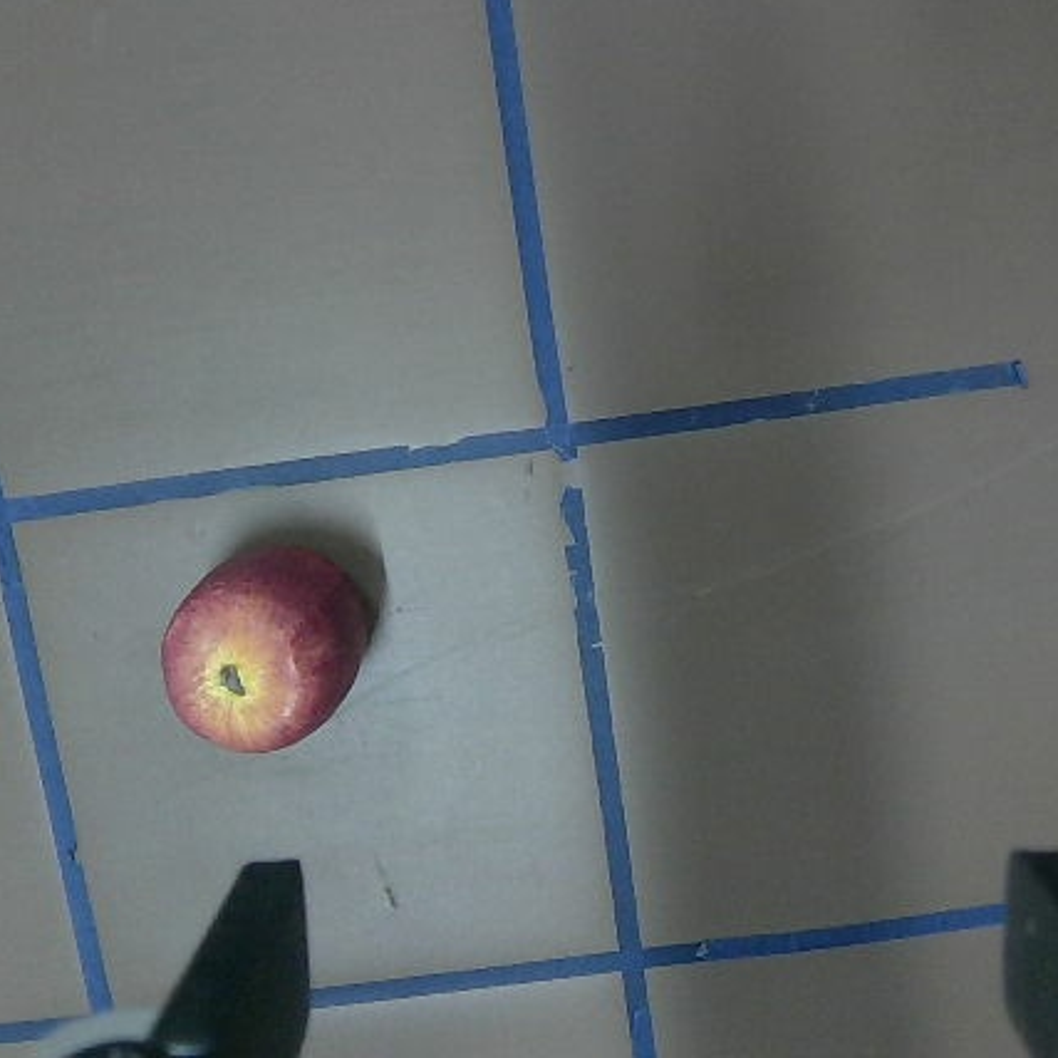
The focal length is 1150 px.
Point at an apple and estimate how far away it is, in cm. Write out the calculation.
Position in the image: (263, 647)
Edge pixels: (188, 725), (344, 570)
Span in pixels = sqrt((344 - 188)^2 + (725 - 570)^2) = 220 px
Actual span ≈ 8.4 cm
Depth = focal length * actual span / span in pixels = 1150 * 8.4 / 220 = 43.9 cm
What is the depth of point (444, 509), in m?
0.483
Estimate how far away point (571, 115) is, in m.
0.456
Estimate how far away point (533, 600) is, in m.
0.490
